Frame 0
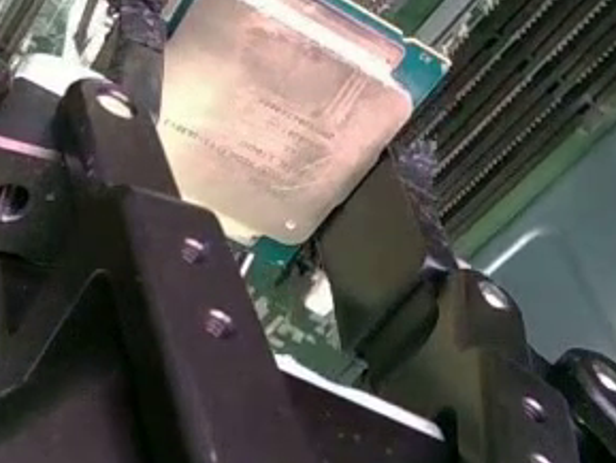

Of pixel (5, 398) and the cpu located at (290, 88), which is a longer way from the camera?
The cpu located at (290, 88) is further away.
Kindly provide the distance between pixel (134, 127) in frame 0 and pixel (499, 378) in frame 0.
About 5.4 centimeters apart.
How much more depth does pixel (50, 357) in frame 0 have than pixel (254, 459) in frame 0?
I'd say 2.3 centimeters.
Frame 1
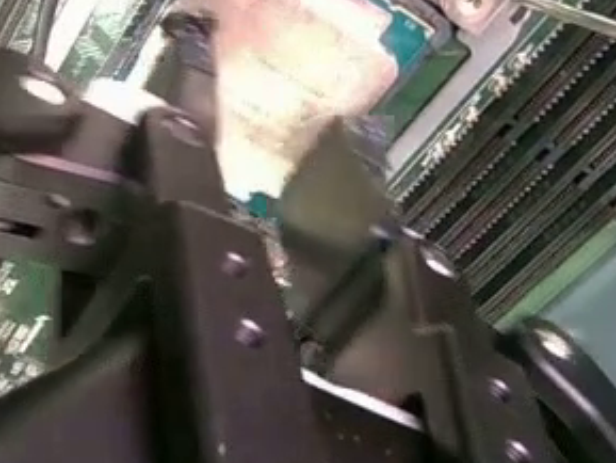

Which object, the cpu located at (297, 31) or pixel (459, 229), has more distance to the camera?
Farther: pixel (459, 229)
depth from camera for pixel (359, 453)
It's about 8.6 centimeters away.
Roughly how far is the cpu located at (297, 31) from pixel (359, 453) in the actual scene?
~8.7 centimeters
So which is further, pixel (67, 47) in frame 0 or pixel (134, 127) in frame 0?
Pixel (67, 47) in frame 0 sits farther back.
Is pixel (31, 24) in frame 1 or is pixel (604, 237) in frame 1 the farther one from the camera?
The more distant is pixel (604, 237) in frame 1.
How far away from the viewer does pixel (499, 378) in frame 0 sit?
10.2 centimeters from the camera.
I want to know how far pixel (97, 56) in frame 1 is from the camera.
Approximately 16.0 centimeters.
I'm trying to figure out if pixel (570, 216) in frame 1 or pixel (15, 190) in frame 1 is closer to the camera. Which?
Pixel (15, 190) in frame 1.
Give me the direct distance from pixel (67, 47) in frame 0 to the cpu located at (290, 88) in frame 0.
Estimated: 8.2 centimeters.
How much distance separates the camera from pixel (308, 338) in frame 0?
Approximately 26.2 centimeters.
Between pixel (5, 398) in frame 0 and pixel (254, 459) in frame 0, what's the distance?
About 2.1 centimeters apart.
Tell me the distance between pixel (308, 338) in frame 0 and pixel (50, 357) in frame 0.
Looks like 17.5 centimeters.
